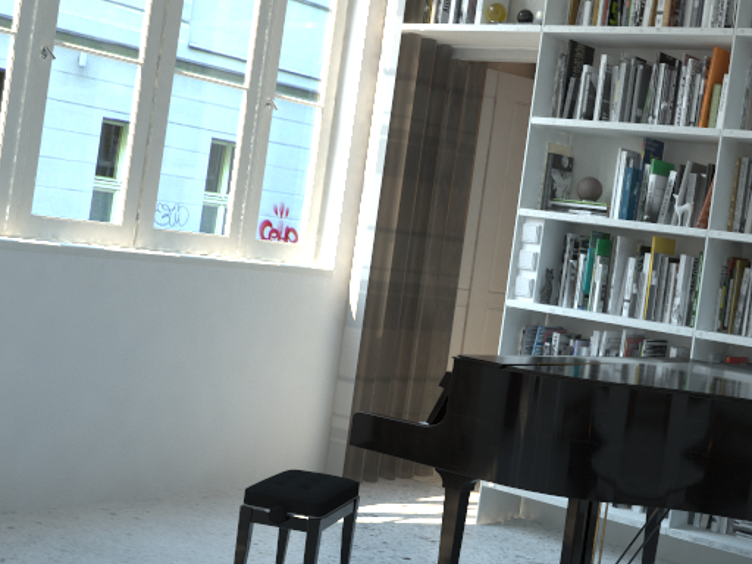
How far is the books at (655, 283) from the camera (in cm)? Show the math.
Edge pixels: (665, 236), (649, 319)
Physical size ~ 32.8 cm
Size in the image = sqrt((665 - 649)**2 + (319 - 236)**2) = 85 px
Focal length ~ 1300 px
Distance from the camera = focal length * physical size / size in the image = 1300 * 32.8 / 85 = 501.6 cm
